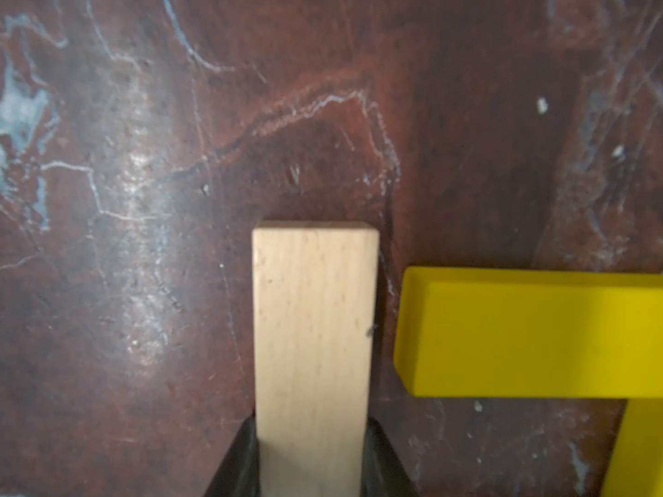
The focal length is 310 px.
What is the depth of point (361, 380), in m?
0.079
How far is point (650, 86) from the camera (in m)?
0.081
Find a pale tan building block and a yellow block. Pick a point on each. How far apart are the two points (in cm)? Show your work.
Pale tan building block: at (314, 330), depth ≈ 7.6 cm
Yellow block: at (569, 330), depth ≈ 7.9 cm
Offset in the image plane ≈ 6.5 cm
Depth offset = 7.9 - 7.6 = 0.3 cm
Straight-line distance = √(offset in the image plane² + depth offset²) = √(6.5² + 0.3²) = 6.5 cm
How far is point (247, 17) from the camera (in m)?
0.073
